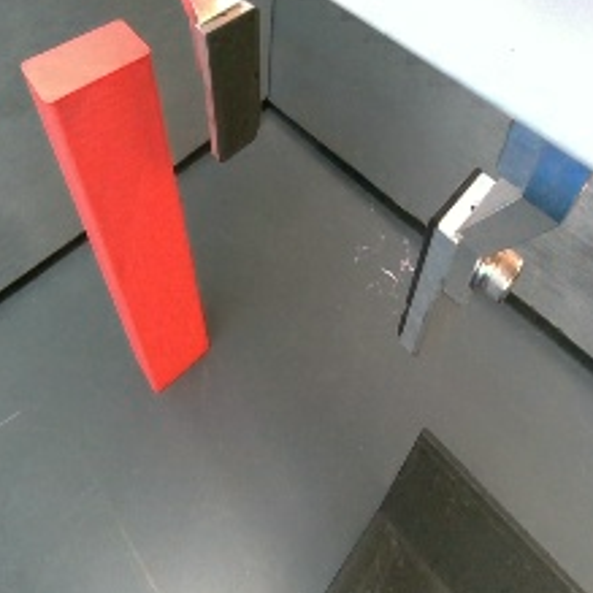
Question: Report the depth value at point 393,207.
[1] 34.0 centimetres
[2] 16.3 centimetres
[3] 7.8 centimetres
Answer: [1] 34.0 centimetres

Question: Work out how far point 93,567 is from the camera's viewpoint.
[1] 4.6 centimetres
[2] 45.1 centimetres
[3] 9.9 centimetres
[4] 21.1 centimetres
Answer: [4] 21.1 centimetres

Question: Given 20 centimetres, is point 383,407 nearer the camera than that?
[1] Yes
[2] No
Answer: [2] No

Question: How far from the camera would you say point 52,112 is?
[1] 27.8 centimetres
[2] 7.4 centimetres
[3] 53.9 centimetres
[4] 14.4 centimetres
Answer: [4] 14.4 centimetres

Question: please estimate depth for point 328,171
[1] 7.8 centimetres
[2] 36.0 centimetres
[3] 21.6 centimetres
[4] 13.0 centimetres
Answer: [2] 36.0 centimetres

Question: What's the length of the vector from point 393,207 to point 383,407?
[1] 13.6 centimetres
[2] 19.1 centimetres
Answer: [1] 13.6 centimetres

